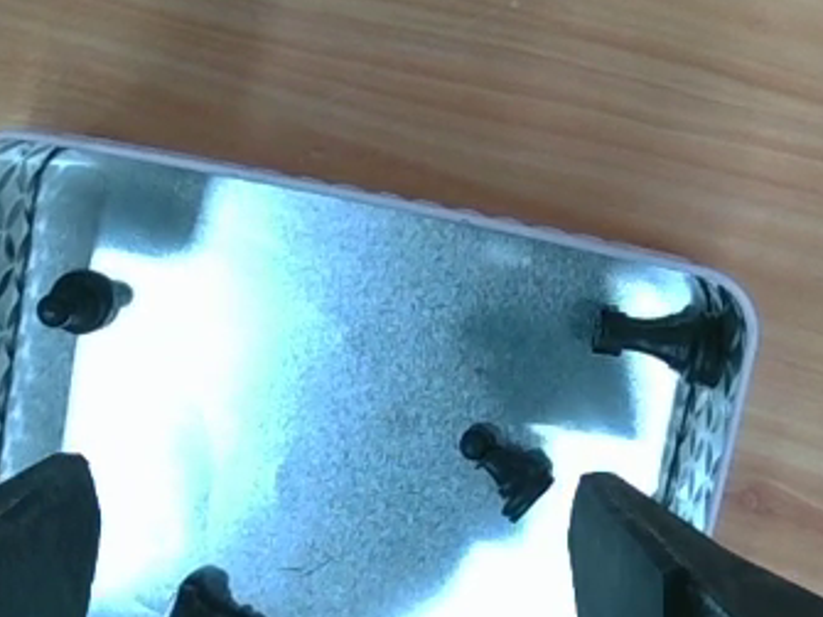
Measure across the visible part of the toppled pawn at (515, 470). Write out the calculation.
Actual size ~ 2.3 cm
Edges: (482, 424), (536, 500)
Apparent size = sqrt((536 - 482)**2 + (500 - 424)**2) = 93 px
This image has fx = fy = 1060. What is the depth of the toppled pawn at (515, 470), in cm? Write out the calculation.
Distance = focal length * actual size / apparent size = 1060 * 2.3 / 93 = 26.2 cm
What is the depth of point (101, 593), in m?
0.281
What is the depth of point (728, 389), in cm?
22.2
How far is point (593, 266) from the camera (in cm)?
25.7
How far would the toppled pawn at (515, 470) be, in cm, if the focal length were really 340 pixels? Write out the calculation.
Distance = focal length * actual size / apparent size = 340 * 2.3 / 93 = 8.4 cm
